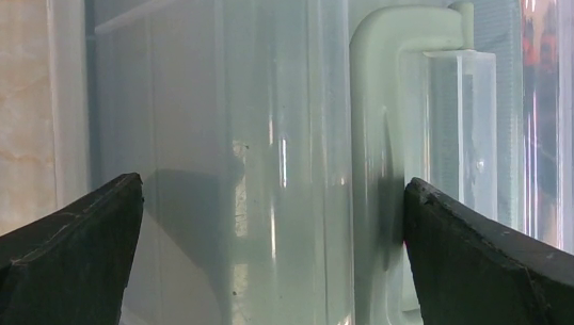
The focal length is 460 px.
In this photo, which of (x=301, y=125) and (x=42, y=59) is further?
(x=42, y=59)

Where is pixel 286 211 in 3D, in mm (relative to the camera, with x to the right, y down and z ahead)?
(0, 15, 143)

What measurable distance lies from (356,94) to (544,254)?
0.248 feet

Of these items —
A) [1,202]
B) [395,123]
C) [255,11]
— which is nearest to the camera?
[255,11]

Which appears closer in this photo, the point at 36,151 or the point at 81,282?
the point at 81,282

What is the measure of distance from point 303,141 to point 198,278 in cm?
5.5

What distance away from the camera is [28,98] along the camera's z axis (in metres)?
0.265

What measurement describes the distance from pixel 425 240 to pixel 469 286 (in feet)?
0.091

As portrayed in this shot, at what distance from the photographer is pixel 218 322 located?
0.145 meters

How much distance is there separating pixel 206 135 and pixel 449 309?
82mm

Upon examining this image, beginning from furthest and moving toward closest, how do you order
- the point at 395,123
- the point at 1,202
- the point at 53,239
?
the point at 1,202 > the point at 395,123 > the point at 53,239

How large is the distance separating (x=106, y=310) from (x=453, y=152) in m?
0.121

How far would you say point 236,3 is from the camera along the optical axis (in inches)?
5.27

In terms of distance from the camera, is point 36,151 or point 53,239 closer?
point 53,239

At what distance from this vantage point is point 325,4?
0.140 m

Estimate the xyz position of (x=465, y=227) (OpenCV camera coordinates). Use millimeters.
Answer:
(40, 14, 105)

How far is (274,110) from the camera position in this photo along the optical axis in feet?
0.453

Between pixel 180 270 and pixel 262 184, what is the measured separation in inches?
1.68

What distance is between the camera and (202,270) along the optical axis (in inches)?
5.81

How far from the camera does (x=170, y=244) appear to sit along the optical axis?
6.24 inches

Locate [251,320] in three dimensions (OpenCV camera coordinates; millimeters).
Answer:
(-11, 48, 144)

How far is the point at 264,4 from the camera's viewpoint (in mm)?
134

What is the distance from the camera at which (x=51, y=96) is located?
0.272m
